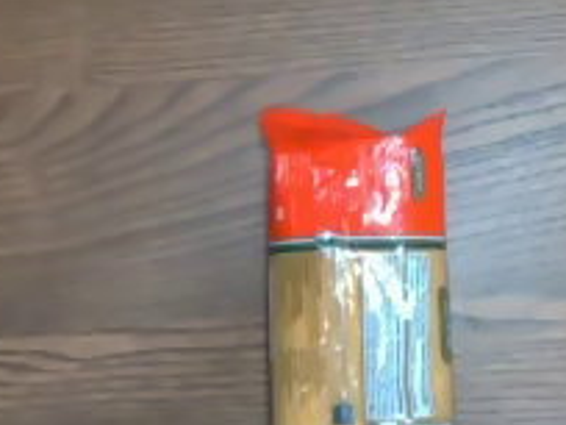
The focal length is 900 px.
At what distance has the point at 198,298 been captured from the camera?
0.458 meters

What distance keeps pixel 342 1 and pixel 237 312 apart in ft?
0.556

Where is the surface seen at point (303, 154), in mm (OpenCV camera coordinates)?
(11, -29, 438)

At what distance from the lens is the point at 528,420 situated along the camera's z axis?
43.4 cm

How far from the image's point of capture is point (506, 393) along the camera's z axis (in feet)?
1.434

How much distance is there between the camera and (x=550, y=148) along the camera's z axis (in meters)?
0.449

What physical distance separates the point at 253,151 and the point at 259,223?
0.037 m

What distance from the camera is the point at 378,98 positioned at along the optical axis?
0.461m

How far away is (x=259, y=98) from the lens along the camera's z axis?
0.467 meters

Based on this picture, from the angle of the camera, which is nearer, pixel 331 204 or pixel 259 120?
pixel 331 204

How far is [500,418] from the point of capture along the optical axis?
1.431 ft

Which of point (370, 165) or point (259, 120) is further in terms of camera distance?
point (259, 120)

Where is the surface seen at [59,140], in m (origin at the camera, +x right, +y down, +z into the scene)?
(-0.114, -0.038, 0.475)

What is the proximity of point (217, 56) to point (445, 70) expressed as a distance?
0.390ft

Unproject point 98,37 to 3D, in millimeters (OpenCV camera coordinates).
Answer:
(-96, -93, 480)

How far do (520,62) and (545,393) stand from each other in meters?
0.166

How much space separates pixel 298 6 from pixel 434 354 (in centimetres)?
19.2

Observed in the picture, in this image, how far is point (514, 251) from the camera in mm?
445

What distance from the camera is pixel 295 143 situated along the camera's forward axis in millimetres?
443

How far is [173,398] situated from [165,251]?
7.2cm
